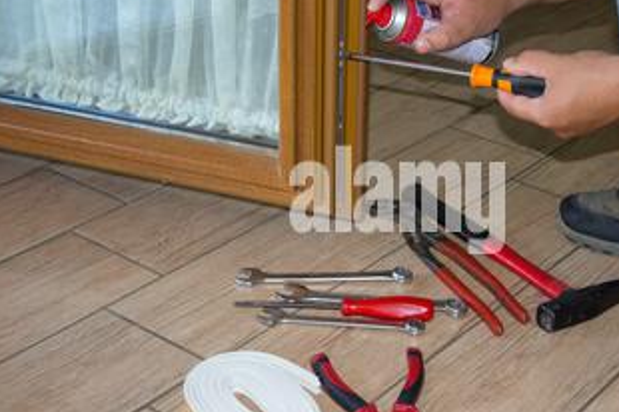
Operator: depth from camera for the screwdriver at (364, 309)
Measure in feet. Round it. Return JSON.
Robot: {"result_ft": 6}
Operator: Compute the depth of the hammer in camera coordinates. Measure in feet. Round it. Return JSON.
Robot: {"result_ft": 6}
